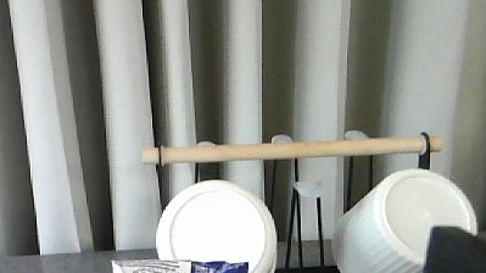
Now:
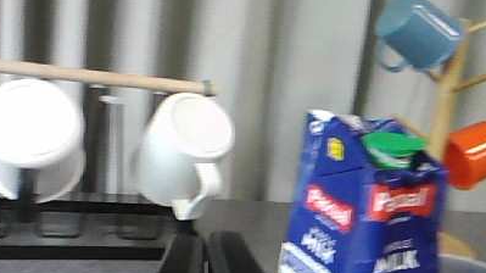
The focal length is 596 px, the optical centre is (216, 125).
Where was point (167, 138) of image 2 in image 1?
[385, 242]
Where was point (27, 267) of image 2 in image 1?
out of view
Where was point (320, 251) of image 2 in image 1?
out of view
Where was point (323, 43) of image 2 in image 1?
out of view
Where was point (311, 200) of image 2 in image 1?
out of view
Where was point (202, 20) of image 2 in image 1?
[402, 27]
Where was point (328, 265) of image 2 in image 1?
out of view
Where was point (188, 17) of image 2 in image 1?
[381, 24]
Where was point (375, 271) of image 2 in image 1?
out of view
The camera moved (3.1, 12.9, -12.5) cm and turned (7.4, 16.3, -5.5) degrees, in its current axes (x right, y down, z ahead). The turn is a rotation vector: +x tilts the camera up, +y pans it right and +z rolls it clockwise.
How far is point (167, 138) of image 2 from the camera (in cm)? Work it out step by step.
Match in image 1: (385, 242)
Lens distortion: small
Without the rotation = (385, 242) rotated by (-7.4, -16.3, 5.5) degrees = (198, 327)
Parallax in y = 327 − 138 = 189 px
Pixels from centre = 327 − 125 = 202 px
Depth = (focal length × move down − pixels from centre × move ahead) / parallax = (596 × 12.9 − 202 × (-12.5)) / 189 = (7688.4 − (-2525)) / 189 = 10213.4 / 189 = 54.0 cm
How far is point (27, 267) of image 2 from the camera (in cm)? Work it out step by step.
Match in image 1: out of view, so can't triangulate
Depth ≈ 53.7 cm
